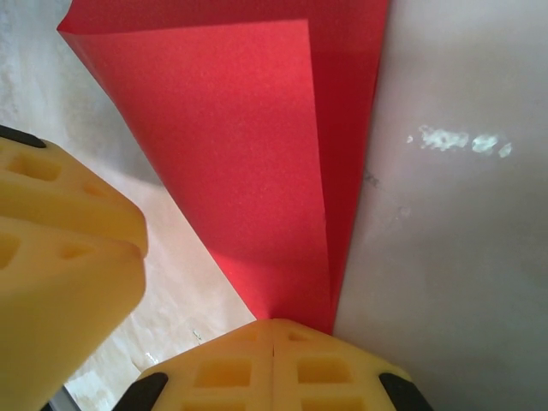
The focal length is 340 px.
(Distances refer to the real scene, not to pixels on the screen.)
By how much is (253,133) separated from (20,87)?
0.708 feet

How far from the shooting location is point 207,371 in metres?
0.070

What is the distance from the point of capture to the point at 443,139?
5.9 centimetres

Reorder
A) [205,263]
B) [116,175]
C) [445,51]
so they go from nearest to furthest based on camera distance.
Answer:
[445,51] < [205,263] < [116,175]

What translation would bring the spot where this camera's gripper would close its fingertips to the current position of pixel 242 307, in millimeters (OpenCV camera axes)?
(-10, -6, 8)

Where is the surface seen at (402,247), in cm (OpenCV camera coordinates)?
(2.5, 0.8, 6.7)

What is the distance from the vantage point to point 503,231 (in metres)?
0.055

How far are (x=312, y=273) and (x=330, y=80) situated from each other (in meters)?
0.042

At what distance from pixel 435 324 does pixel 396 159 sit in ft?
0.107

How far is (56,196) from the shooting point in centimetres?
7.4

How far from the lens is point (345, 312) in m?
0.077

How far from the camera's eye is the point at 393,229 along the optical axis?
0.221 ft

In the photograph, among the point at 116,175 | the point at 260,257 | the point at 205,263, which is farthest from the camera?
the point at 116,175

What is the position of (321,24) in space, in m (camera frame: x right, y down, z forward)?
(0.008, -0.033, 0.060)

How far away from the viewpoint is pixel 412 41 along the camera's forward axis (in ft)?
0.198

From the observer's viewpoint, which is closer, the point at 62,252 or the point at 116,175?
the point at 62,252

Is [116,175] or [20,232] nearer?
[20,232]

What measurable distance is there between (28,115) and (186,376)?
8.53 inches

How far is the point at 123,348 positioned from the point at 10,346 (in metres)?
0.124

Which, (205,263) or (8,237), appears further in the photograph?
(205,263)

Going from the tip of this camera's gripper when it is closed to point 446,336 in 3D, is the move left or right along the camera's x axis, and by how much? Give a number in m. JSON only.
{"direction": "right", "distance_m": 0.032}

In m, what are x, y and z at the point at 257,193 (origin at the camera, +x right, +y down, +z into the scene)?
(-0.004, -0.004, 0.078)

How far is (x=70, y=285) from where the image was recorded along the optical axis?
0.061 meters

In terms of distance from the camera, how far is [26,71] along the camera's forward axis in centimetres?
19.7

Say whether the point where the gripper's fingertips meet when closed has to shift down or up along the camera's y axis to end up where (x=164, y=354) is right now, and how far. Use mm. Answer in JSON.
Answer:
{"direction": "down", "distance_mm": 24}

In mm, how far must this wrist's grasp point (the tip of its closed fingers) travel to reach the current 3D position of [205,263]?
34

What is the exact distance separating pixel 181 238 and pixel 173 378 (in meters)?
0.061
